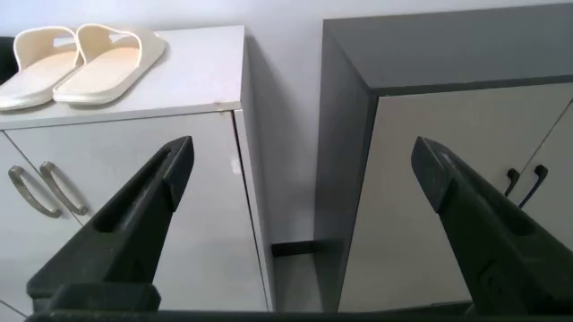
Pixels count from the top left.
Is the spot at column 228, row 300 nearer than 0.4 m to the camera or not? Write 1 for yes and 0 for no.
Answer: 0
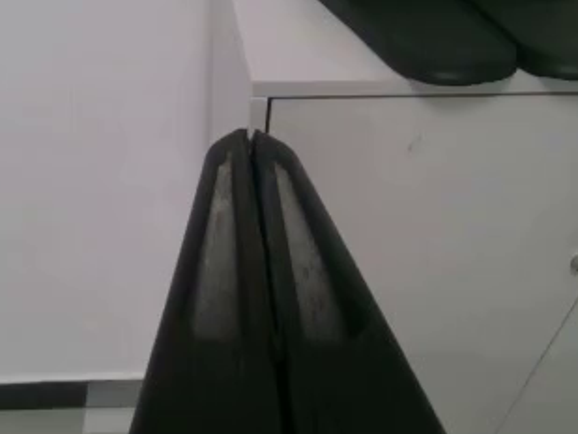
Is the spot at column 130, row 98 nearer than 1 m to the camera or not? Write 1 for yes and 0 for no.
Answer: 1
